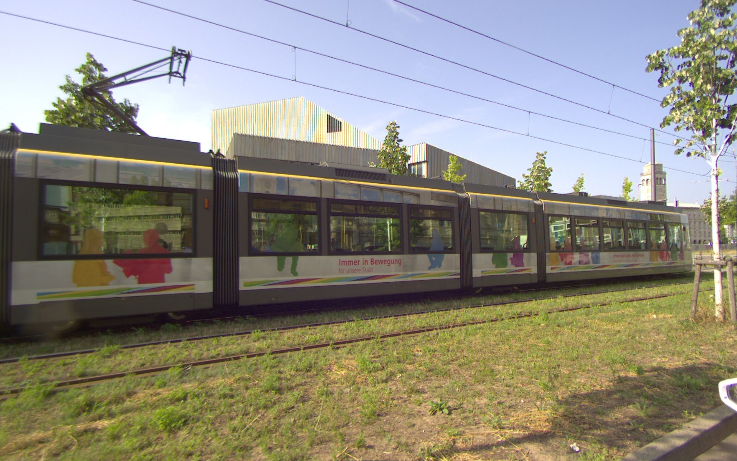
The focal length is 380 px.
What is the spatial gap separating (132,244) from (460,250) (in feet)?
26.1

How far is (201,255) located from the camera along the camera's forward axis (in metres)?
7.31

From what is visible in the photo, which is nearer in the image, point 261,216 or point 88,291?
point 88,291

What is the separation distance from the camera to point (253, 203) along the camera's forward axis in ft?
25.8

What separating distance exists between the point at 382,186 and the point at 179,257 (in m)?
4.86

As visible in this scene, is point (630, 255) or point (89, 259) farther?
point (630, 255)

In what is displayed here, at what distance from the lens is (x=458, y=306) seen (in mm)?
9090

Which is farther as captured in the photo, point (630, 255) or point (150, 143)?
point (630, 255)

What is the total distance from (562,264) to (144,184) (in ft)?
41.9

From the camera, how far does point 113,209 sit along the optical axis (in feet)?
21.8

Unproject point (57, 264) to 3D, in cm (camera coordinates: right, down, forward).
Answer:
(-513, 49, 618)

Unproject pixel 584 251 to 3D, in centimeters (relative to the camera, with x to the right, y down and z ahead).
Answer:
(790, 66, 1403)

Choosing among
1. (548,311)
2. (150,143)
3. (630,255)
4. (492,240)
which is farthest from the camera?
(630,255)

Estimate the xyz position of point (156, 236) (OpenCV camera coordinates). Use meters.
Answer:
(-4.01, 0.06, 7.04)

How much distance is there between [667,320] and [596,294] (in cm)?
471

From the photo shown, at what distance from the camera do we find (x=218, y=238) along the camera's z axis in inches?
295

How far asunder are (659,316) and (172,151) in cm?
1007

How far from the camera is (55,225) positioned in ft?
20.4

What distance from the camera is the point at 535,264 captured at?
12.6 metres

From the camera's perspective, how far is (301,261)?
8364mm

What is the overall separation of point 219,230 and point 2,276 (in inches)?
128

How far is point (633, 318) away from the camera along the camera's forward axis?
7.38m

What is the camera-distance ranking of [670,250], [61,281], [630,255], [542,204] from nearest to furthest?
[61,281] → [542,204] → [630,255] → [670,250]
